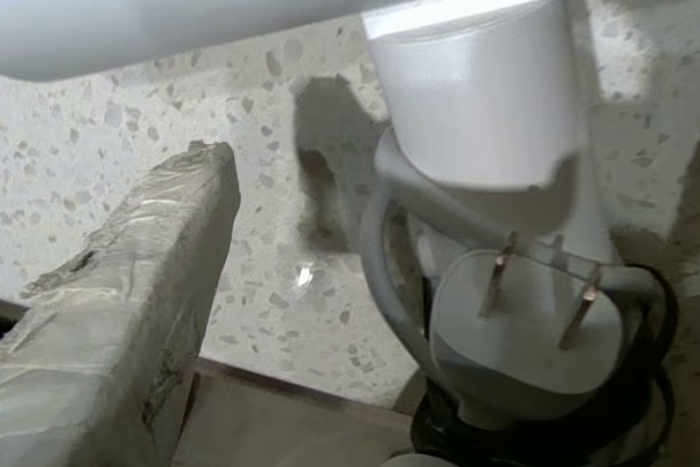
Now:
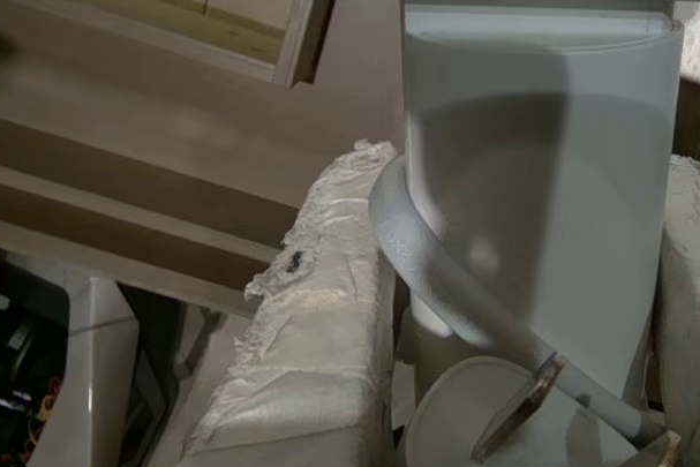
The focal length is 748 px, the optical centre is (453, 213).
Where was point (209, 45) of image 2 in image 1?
hidden
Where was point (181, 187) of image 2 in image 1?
hidden
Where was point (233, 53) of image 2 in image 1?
hidden
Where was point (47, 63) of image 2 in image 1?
hidden
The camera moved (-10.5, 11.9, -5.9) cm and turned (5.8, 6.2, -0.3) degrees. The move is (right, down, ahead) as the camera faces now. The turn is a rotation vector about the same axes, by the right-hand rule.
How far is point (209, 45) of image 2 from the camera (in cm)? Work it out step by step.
In image 1: hidden, so can't triangulate
Depth ≈ 68.9 cm
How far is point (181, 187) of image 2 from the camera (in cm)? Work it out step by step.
In image 1: hidden, so can't triangulate
Depth ≈ 82.5 cm
